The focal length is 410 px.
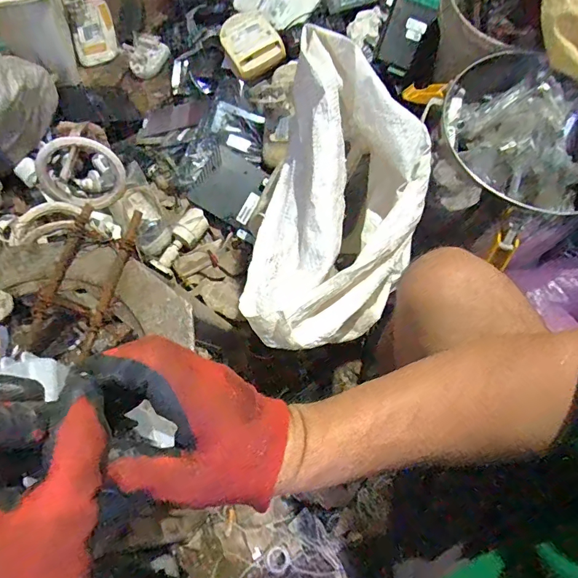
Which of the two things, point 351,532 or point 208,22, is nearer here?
point 351,532

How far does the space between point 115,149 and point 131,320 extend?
2.246 feet

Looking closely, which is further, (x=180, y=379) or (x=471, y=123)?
(x=471, y=123)

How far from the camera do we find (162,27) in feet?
3.77

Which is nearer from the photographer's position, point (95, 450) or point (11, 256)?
point (95, 450)

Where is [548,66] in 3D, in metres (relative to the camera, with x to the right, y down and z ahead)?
(0.390, -0.334, 0.621)

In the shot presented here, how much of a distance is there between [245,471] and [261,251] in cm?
32.3

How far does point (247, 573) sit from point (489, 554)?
0.58m

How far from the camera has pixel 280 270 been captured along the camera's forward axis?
51.0 centimetres

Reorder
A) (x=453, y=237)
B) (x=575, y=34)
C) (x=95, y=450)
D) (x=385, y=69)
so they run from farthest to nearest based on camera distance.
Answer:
(x=385, y=69)
(x=453, y=237)
(x=575, y=34)
(x=95, y=450)

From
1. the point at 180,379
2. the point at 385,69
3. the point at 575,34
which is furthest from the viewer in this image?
the point at 385,69

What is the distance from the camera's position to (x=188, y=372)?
0.793 feet

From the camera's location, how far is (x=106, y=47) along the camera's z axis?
3.806ft

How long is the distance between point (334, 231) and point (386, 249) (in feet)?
0.23

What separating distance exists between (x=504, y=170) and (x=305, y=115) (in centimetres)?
32.6

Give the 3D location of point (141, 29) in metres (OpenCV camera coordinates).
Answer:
(-0.423, -0.741, 1.181)

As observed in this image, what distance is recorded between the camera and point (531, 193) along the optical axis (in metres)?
0.67

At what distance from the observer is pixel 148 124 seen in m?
1.09

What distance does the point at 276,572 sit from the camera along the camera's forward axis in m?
0.75

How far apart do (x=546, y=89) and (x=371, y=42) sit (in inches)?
18.11

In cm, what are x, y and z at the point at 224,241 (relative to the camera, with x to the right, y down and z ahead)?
(-15.2, -11.2, 96.7)

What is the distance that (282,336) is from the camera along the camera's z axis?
43.8 centimetres

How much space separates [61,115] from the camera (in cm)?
103.5
